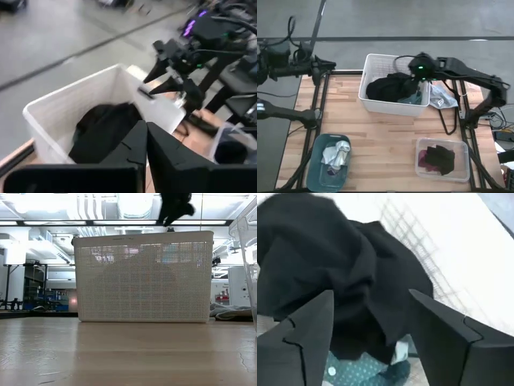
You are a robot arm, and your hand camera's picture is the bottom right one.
**Is the black cloth at pixel [321, 259] still farther away than 70 millimeters along the line the tool tip is pointing? Return a boolean.**
True

**Determine the left-right offset of the black cloth at pixel [321, 259] from the fingertips. (in mm) No need to be exact.**
Left by 42 millimeters.

